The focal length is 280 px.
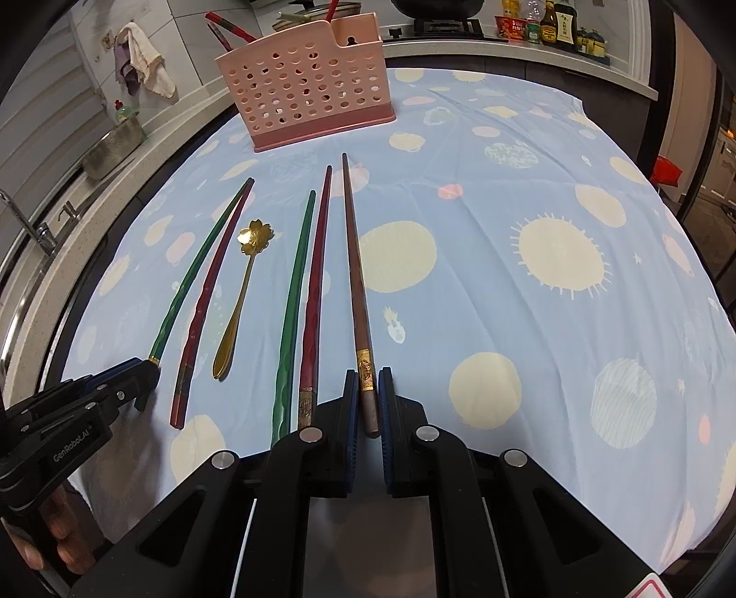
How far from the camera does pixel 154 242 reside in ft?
0.809

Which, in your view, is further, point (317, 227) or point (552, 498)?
point (317, 227)

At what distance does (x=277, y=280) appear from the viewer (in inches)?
6.75

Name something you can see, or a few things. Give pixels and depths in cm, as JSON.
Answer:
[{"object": "brown chopstick", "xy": [354, 258], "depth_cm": 16.8}, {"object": "gold flower-headed spoon", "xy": [226, 349], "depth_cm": 14.9}, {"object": "pink perforated holder", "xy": [304, 88], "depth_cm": 23.9}]

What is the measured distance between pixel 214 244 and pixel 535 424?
25.2 cm

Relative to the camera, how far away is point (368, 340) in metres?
0.138

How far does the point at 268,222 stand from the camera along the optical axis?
0.207m

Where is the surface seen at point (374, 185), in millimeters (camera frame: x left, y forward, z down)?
(-3, 207, -96)

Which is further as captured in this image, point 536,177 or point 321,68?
point 321,68

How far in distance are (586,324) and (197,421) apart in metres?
0.216

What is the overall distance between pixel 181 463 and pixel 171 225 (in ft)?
0.841

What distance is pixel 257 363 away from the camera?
0.467 ft

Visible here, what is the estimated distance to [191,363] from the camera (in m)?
0.150

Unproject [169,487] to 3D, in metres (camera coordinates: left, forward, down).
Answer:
(0.114, 0.107, 0.102)

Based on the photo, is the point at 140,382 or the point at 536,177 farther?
the point at 536,177

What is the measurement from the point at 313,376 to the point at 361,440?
3.9 cm

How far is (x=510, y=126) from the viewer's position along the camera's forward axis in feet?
0.792

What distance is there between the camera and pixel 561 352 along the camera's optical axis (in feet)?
0.374
